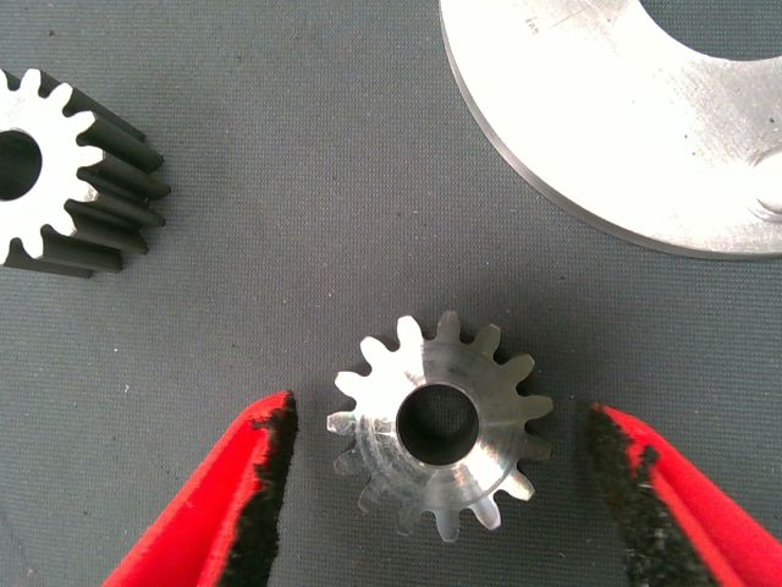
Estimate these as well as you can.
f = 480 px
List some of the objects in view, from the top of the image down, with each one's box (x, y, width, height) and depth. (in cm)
- long metal pinion gear: [0, 70, 170, 206], 9.3 cm
- long metal pinion gear: [327, 312, 225, 230], 8.4 cm

